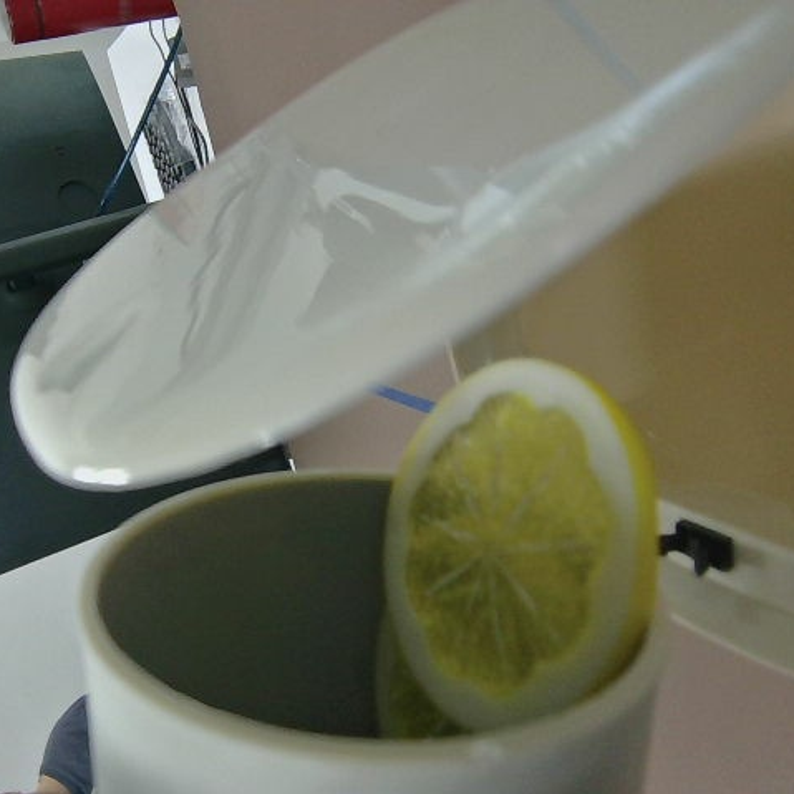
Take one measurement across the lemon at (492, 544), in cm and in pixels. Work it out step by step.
Physical size: about 4.8 cm
Edges: (385, 544), (657, 544)
Apparent size = 657 - 385 = 272 px
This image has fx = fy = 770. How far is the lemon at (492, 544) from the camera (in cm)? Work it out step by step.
Depth = focal length * physical size / apparent size = 770 * 4.8 / 272 = 13.6 cm
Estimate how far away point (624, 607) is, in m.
0.11
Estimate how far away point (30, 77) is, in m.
0.86
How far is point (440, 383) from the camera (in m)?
0.47
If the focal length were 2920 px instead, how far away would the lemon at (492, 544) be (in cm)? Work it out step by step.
Depth = focal length * physical size / apparent size = 2920 * 4.8 / 272 = 51.5 cm
